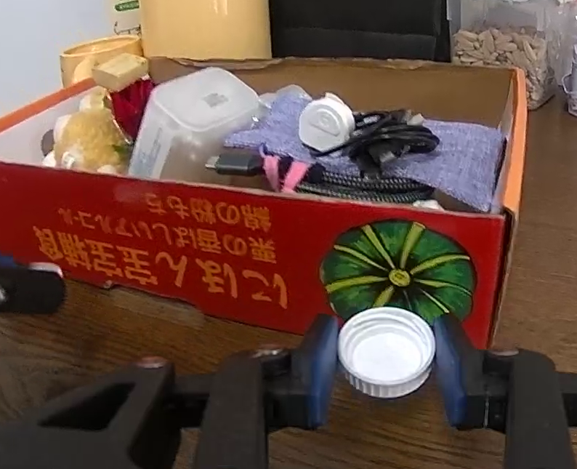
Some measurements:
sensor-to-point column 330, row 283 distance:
0.206 m
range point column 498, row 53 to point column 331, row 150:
0.314 m
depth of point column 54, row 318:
0.259 m
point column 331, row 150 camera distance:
0.248 m
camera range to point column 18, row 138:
0.340 m
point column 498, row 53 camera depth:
0.469 m
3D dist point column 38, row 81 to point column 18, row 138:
0.838 m
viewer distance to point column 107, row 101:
0.351 m
